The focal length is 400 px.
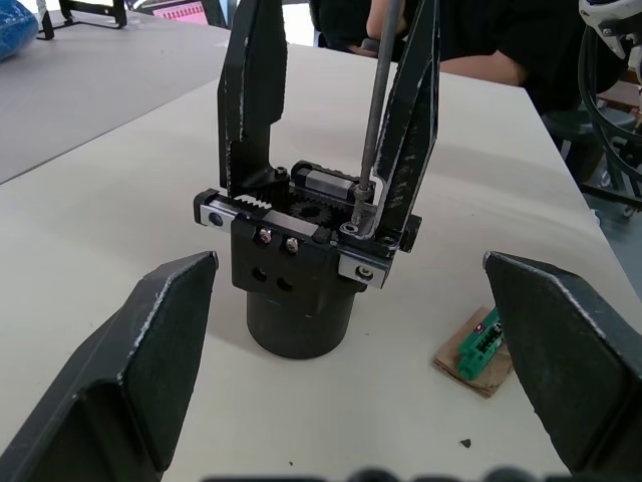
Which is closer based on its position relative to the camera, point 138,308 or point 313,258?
point 138,308

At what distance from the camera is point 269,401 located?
15.3 centimetres

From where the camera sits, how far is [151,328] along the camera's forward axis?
0.07 metres

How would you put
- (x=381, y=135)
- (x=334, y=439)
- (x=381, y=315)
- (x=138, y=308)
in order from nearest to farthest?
(x=138, y=308) < (x=381, y=135) < (x=334, y=439) < (x=381, y=315)

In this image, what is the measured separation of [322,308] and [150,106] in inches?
12.37

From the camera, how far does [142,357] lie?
0.06 meters

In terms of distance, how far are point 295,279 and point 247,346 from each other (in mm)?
58

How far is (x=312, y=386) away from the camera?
161 millimetres

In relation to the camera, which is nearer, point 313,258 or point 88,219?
point 313,258

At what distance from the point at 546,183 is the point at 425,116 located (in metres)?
0.29

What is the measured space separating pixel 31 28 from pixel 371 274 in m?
0.50

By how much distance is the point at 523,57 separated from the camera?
0.78 metres

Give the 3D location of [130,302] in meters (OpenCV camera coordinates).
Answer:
(-0.034, 0.011, 0.071)

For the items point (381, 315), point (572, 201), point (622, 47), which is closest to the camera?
point (381, 315)

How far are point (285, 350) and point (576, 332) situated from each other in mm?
121

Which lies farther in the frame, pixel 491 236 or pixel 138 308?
pixel 491 236

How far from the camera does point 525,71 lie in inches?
30.92

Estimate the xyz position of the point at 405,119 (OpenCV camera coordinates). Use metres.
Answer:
(0.023, -0.033, 0.108)

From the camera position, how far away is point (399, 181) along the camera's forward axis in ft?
0.40

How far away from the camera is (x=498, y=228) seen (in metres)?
0.27

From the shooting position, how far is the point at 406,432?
0.490 feet

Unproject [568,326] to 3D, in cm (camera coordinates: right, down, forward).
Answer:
(4.4, 1.5, 6.9)

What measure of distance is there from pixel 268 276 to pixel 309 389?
5.5 centimetres
